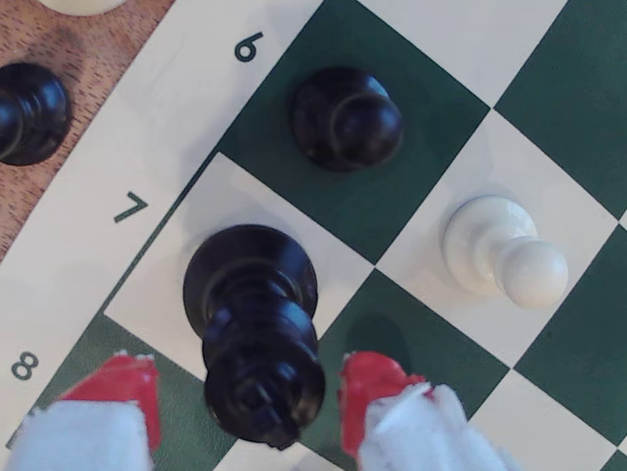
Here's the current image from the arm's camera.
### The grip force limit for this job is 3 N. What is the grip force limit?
The grip force limit is 3 N.

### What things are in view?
Chessboard, black and white chess pieces, gripper fingers, brown tabletop.

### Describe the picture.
A gripper with red and white fingertips is positioned around a black king on a green and white chessboard, with a black pawn and a white pawn nearby.

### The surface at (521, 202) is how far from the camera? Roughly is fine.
Roughly 6 inches

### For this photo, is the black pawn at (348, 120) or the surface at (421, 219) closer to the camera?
The black pawn at (348, 120)

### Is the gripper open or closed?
The gripper is open.

